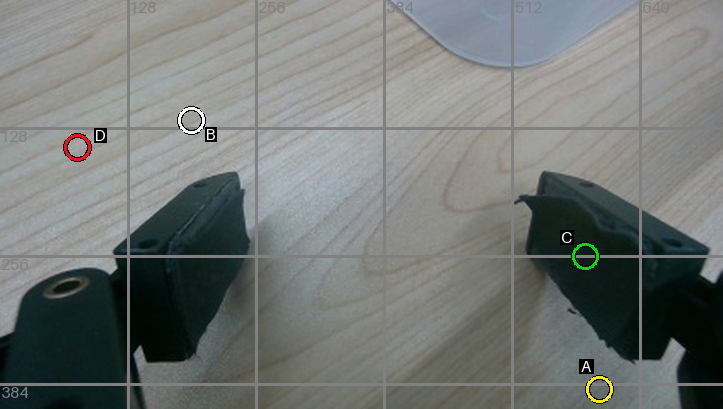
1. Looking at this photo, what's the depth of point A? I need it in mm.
90 mm
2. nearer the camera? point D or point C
point C
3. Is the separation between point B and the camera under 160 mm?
yes
